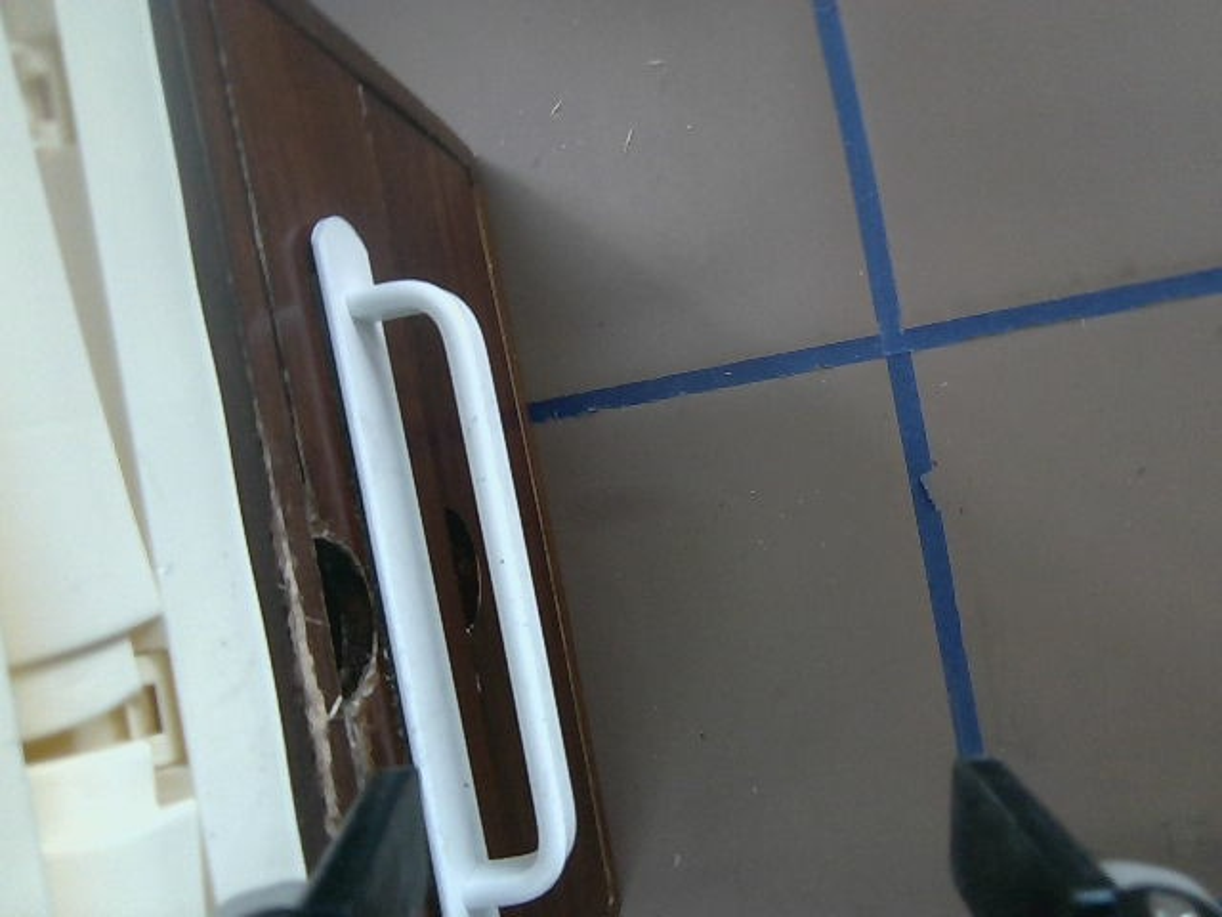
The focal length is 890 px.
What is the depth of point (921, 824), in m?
0.365
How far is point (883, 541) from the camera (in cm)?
36.6
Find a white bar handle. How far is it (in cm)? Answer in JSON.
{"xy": [478, 883], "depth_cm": 23.2}
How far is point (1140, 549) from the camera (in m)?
0.346
